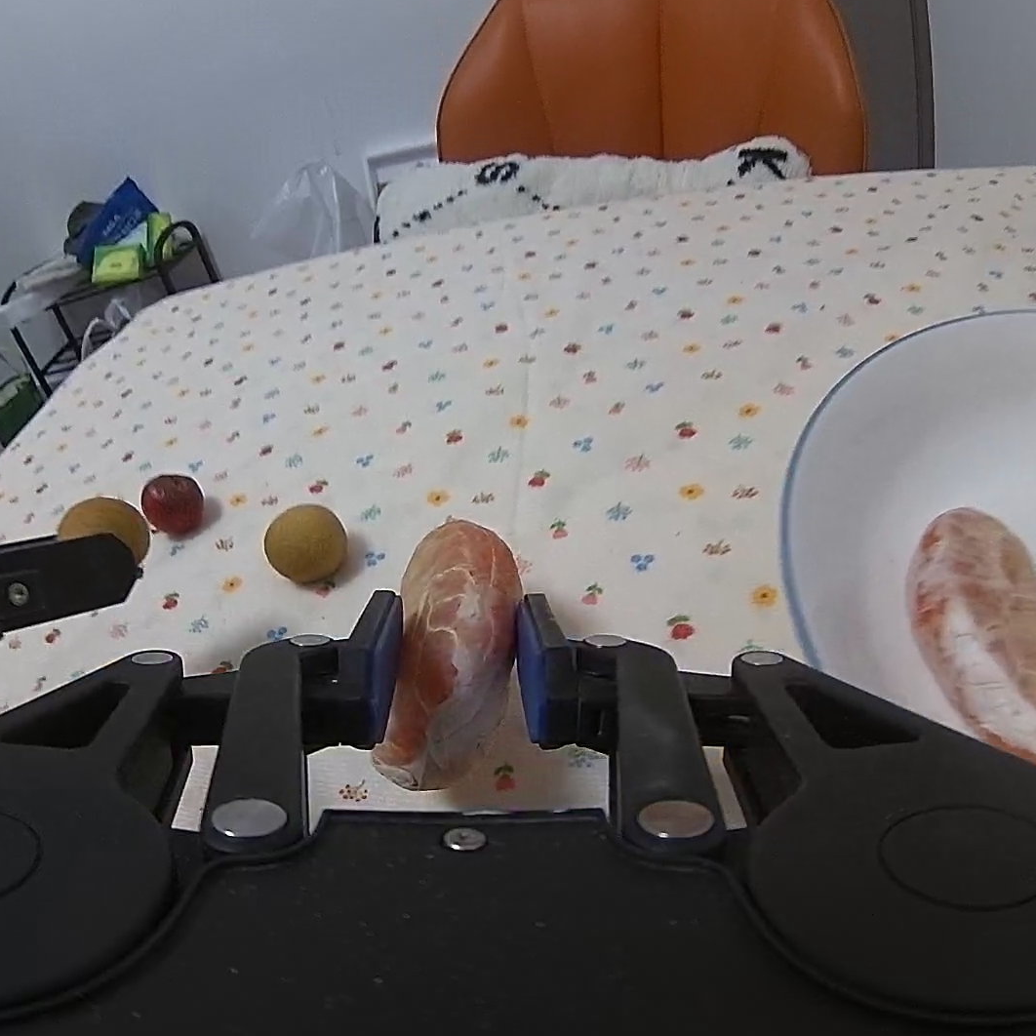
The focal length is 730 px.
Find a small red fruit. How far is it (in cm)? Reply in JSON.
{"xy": [169, 500], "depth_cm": 26.9}
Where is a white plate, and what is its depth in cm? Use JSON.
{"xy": [1019, 418], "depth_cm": 18.5}
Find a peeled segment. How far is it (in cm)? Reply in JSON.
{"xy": [461, 589], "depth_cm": 13.5}
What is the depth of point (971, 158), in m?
1.21
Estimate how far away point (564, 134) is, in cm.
75.2
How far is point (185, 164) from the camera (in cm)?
169.8
